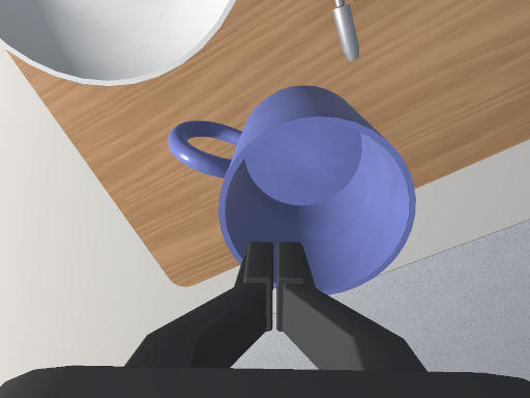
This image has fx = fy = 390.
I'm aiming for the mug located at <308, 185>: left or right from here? right
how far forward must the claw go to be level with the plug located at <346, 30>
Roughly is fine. 16 centimeters
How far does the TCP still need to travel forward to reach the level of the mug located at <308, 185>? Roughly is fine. 16 centimeters
